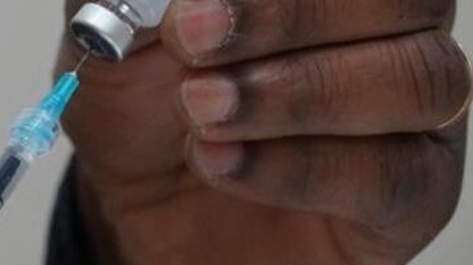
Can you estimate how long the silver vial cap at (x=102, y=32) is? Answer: 13 millimeters, roughly.
